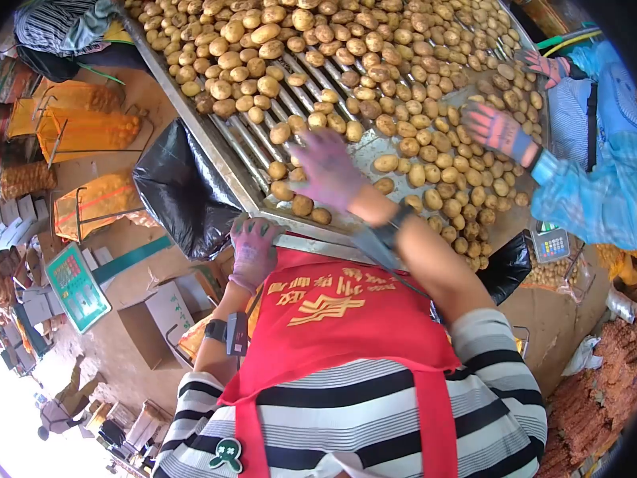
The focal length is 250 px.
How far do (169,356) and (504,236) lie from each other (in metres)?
1.474

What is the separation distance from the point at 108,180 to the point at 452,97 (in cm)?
133.2

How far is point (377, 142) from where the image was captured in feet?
1.638

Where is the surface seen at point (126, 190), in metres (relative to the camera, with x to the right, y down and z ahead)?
(-0.956, -0.264, 0.935)

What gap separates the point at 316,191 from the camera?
394mm

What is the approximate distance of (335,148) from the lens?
0.370m

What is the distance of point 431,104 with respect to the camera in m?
0.441

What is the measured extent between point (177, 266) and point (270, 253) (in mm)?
1209

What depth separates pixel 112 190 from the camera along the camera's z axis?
0.851 m

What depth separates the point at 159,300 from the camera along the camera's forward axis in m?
1.008

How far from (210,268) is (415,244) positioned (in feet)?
3.964

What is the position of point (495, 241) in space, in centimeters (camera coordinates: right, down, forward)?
(48.4, -0.2, 54.1)

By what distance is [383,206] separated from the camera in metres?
0.349

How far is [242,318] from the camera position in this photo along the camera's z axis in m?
0.357

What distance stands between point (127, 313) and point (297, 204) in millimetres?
1029

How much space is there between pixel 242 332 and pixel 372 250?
0.228m

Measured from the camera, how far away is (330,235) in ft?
1.621

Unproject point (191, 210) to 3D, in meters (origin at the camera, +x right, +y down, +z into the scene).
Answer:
(-0.407, -0.099, 0.712)
